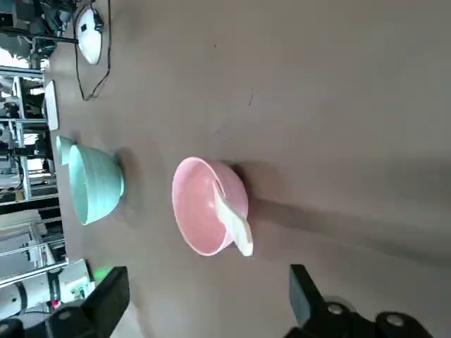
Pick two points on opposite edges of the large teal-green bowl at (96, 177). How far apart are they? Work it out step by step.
Actual size ≈ 16.5 cm
Edge pixels: (91, 148), (102, 217)
Size in pixels = √((102 − 91)² + (217 − 148)²) = 70 px
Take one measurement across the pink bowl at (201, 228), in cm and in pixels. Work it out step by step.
Actual size ≈ 11.1 cm
Edge pixels: (209, 161), (209, 255)
Size in pixels = 255 − 161 = 94 px
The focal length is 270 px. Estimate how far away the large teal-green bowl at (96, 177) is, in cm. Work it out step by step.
Depth = focal length × actual size ÷ size in pixels = 270 × 16.5 ÷ 70 = 63.6 cm
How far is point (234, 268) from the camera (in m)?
0.38
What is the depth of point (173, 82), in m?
0.45
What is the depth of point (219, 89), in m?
0.36
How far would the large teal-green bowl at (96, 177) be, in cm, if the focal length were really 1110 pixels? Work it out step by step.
Depth = focal length × actual size ÷ size in pixels = 1110 × 16.5 ÷ 70 = 261.6 cm
